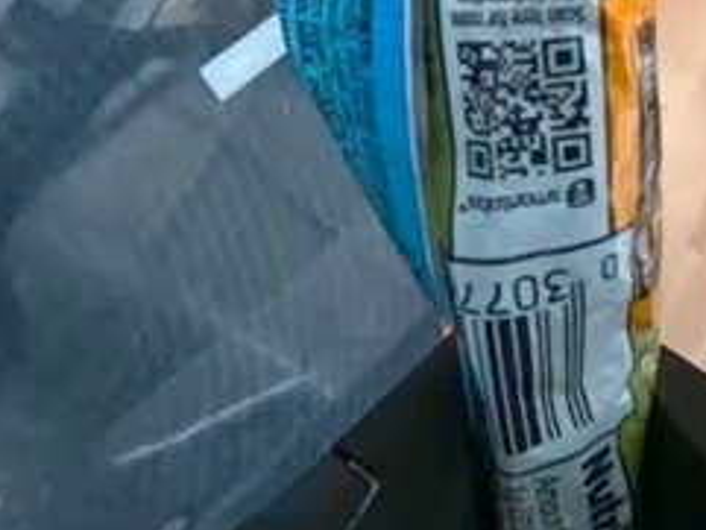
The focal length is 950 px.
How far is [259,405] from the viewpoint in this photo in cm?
24.0

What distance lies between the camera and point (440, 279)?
0.245ft

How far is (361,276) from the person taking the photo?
253 mm

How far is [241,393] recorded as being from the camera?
23.7 centimetres

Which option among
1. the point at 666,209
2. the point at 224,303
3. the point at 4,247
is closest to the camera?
the point at 4,247

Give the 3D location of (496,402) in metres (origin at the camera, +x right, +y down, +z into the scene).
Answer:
(0.012, 0.011, 0.077)

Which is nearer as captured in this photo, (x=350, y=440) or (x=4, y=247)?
(x=350, y=440)

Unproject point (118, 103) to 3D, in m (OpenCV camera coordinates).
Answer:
(-0.049, -0.035, 0.207)

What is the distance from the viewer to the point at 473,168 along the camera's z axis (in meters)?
0.07

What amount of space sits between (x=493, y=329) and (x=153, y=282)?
15.4cm

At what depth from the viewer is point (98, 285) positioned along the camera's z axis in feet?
0.69

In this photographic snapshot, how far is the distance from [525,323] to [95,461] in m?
0.16

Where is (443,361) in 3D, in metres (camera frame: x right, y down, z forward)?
(0.009, 0.010, 0.095)

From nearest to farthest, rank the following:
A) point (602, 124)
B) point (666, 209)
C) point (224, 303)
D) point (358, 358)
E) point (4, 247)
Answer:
1. point (602, 124)
2. point (4, 247)
3. point (224, 303)
4. point (358, 358)
5. point (666, 209)

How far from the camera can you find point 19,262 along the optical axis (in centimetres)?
20.1

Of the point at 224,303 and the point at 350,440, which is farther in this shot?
the point at 224,303

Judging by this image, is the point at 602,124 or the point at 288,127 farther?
the point at 288,127

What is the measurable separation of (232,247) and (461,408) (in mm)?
151

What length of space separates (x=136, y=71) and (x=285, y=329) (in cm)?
7.3

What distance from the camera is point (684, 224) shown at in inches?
13.31

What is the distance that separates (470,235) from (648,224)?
1.6 cm

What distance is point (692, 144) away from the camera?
0.33 meters

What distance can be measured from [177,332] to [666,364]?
15.1 centimetres
